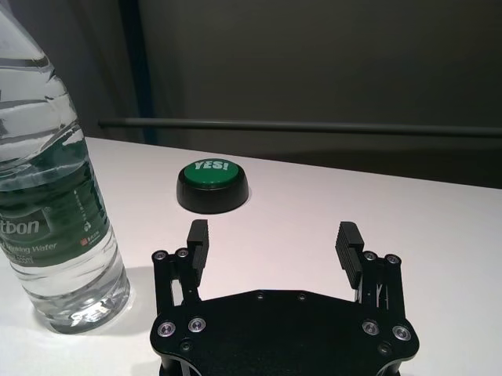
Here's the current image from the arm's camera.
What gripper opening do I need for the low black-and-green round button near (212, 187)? roughly 8.2 cm
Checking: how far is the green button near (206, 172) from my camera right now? Depth: 35.7 cm.
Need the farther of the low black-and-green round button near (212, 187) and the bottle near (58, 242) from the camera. The low black-and-green round button is further.
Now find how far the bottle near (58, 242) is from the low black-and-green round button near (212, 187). Approximately 17.8 cm.
